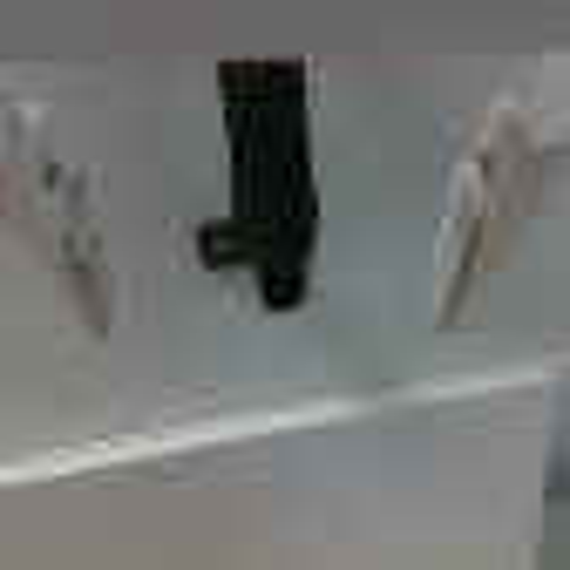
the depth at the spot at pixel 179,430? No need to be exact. The depth of the spot at pixel 179,430 is 36cm.
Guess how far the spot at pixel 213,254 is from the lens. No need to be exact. The distance from the camera to the spot at pixel 213,254 comes out to 32cm.
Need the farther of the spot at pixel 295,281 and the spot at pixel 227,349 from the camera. Of the spot at pixel 295,281 and the spot at pixel 227,349, the one sitting further away is the spot at pixel 227,349.
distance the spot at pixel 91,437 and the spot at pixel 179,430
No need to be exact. The real-world distance between the spot at pixel 91,437 and the spot at pixel 179,430 is approximately 4cm.
